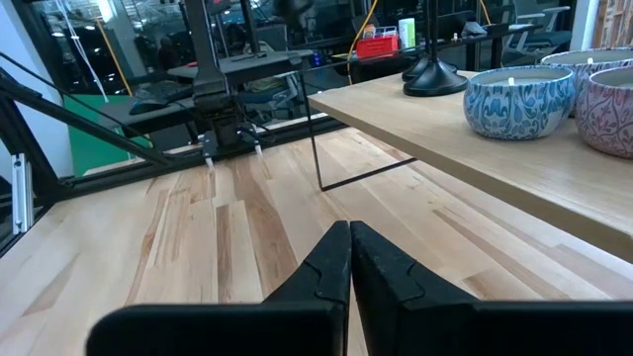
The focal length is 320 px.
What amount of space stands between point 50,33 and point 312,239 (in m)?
3.983

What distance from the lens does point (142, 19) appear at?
320.4cm

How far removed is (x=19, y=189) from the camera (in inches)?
21.82

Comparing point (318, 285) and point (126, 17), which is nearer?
point (318, 285)

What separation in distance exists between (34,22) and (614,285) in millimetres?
4297

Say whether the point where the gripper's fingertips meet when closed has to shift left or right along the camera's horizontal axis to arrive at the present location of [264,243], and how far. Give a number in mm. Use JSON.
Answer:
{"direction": "left", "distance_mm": 82}

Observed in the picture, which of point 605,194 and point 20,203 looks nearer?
point 605,194

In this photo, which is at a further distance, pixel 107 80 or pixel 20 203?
pixel 107 80

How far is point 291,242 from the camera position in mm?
392

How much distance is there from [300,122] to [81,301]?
0.585 meters

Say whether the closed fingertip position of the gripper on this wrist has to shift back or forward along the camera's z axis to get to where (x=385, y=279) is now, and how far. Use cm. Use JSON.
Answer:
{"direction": "back", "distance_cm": 4.3}

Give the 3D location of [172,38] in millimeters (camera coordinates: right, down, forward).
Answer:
(-1571, -1481, 3338)

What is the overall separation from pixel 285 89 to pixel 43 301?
2942mm

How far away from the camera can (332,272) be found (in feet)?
0.226

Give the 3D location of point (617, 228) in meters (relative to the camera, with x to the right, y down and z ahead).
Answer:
(0.113, 0.019, 0.121)

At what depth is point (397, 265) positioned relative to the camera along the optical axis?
0.236 ft

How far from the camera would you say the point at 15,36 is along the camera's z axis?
9.303 ft

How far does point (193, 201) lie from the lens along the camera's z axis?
1.781 feet

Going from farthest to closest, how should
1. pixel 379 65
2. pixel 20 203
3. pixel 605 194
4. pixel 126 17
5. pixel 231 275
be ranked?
pixel 126 17
pixel 379 65
pixel 20 203
pixel 231 275
pixel 605 194

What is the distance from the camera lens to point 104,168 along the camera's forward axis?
0.774 metres

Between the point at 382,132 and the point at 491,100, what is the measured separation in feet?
0.298

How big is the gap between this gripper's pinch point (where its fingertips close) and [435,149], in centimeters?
13.0

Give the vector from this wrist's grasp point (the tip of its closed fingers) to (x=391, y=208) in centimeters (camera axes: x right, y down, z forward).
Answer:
(8.1, 2.0, 31.6)

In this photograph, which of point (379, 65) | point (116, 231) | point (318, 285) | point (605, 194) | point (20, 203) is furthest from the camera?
point (379, 65)

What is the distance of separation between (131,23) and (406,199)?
3.755 m

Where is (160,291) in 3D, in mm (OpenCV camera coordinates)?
(-177, 123, 348)

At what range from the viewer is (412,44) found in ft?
7.758
